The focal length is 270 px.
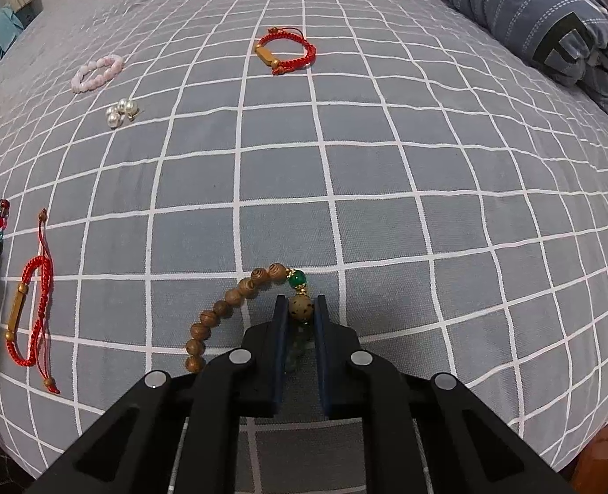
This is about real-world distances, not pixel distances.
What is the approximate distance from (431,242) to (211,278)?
114 mm

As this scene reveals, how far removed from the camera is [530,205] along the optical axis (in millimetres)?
145

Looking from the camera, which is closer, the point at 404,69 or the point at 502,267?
the point at 502,267

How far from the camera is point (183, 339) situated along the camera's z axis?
0.114 metres

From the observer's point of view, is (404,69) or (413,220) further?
(404,69)

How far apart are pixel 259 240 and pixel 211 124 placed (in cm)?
8.8

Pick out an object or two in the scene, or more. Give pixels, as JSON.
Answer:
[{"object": "red cord bracelet", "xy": [33, 304]}, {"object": "wooden bead bracelet", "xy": [226, 310]}]

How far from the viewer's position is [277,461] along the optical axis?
9.2 centimetres

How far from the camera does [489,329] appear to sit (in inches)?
4.73

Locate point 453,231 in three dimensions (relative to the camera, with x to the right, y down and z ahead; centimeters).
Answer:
(8.5, -0.8, 13.8)

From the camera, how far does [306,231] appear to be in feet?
0.443

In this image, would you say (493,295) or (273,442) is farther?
(493,295)

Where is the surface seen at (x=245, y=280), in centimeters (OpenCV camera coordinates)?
(-2.6, 1.5, 12.0)

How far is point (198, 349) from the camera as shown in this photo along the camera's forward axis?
109 millimetres

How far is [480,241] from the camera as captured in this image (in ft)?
0.451

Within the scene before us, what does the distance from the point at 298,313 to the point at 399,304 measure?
50mm

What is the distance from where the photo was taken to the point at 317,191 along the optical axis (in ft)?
0.468

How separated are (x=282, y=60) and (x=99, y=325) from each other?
0.227 meters
